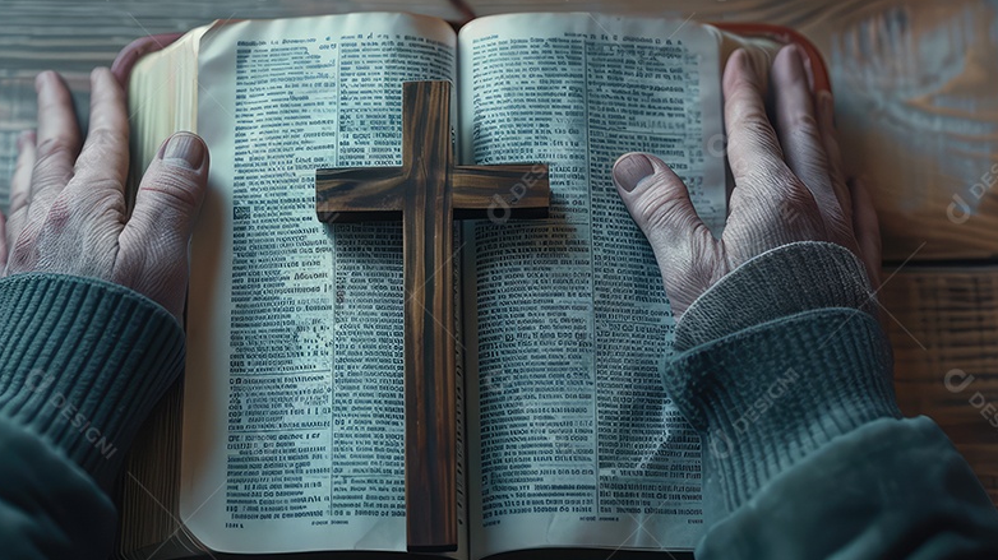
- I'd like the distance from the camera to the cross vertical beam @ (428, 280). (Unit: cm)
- 60 centimeters
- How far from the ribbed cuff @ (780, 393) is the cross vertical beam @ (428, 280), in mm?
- 149 millimeters
